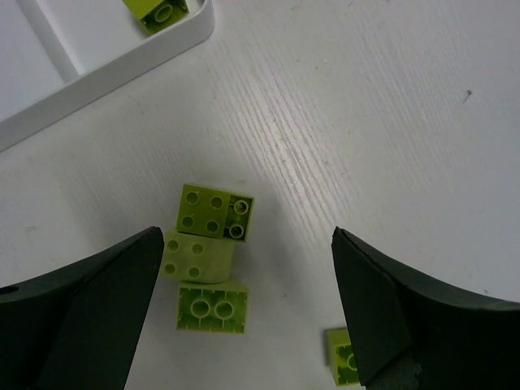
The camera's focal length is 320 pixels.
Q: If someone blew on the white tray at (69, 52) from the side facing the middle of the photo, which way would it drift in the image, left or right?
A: Left
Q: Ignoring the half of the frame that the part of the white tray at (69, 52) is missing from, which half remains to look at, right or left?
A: Left
